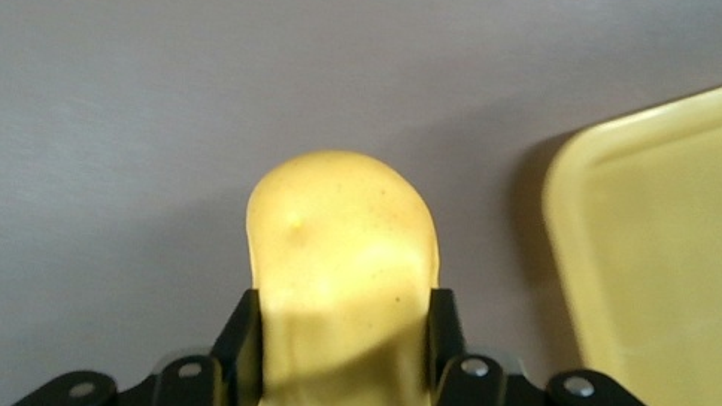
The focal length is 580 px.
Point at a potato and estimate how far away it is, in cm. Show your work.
Location: (343, 278)
Opposite edges: (259, 313), (426, 319)
Size in the image = sqrt((426 - 259)^2 + (319 - 313)^2) = 167 px
Physical size: about 4.2 cm
Distance from the camera = focal length * physical size / size in the image = 580 * 4.2 / 167 = 14.6 cm
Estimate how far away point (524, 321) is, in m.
0.295
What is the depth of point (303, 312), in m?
0.140
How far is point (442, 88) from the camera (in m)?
0.292
